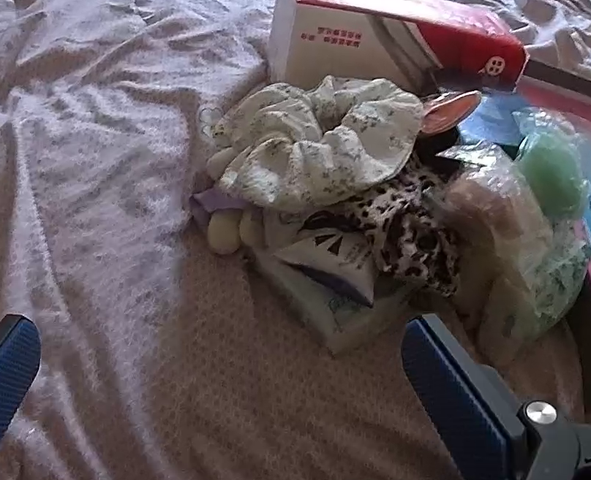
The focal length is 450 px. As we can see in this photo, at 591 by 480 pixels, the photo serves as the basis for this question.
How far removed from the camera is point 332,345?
20.5 centimetres

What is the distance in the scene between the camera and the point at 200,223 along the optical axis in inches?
9.05

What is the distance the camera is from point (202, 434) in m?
0.180

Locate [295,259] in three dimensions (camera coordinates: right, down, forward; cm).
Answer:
(0.0, 0.9, 19.5)

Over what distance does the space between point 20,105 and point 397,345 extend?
0.881 feet

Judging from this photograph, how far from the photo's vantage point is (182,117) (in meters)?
0.265

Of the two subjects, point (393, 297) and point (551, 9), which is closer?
point (393, 297)

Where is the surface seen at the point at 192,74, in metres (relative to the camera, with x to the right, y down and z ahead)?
(-0.071, -0.115, 0.293)

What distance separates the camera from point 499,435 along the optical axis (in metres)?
0.072

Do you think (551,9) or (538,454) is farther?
(551,9)

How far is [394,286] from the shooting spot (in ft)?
0.685

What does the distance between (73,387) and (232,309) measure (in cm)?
8.2

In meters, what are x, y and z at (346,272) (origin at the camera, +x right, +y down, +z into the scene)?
(0.021, 0.014, 0.188)

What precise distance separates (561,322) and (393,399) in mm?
129

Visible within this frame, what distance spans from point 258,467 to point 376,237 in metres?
0.111

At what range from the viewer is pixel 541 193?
21.2cm

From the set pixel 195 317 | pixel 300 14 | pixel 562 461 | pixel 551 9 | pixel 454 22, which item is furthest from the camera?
pixel 551 9

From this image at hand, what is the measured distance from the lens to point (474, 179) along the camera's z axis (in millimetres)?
189

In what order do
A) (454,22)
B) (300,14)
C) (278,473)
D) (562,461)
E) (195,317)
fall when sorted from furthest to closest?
(454,22) → (300,14) → (195,317) → (278,473) → (562,461)

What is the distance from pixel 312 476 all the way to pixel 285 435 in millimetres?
24

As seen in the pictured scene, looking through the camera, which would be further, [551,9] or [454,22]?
[551,9]

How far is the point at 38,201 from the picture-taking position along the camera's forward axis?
0.208m

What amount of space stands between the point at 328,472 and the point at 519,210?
0.473 ft
